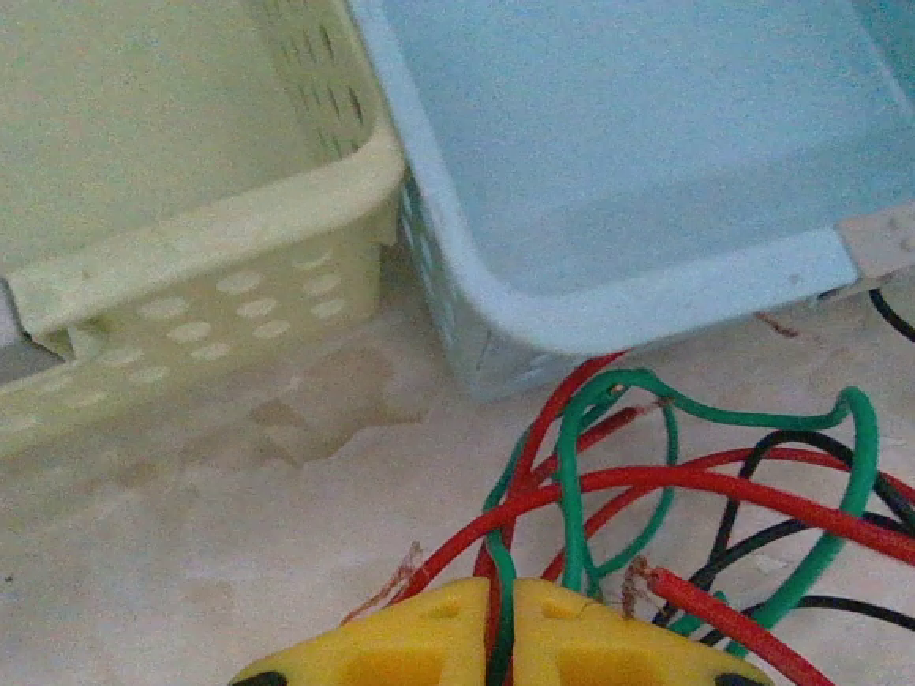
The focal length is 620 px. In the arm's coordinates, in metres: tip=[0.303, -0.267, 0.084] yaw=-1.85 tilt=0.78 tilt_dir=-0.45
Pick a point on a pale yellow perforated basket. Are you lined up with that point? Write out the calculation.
Pale yellow perforated basket: pixel (201, 153)
Where the gripper would land if lowered vertically: (454, 599)
Offset right in the picture ~ -0.079 m
Offset up in the picture ~ 0.125 m
Picture right, in the arm's axes = (cos(yaw), sin(yaw)) = (cos(-1.85), sin(-1.85)) = (-0.276, -0.961)
Picture up, in the arm's axes = (-sin(yaw), cos(yaw)) = (0.961, -0.276)
Move = offset right * picture right + offset up * picture up = -0.079 * (-0.276, -0.961) + 0.125 * (0.961, -0.276) = (0.142, 0.041) m
Goal = tip + move = (0.303, -0.267) + (0.142, 0.041) = (0.445, -0.226) m
Distance to move = sqrt(0.142**2 + 0.041**2) = 0.148 m
Lined up (within 0.02 m)? 0.148 >= 0.02, so no
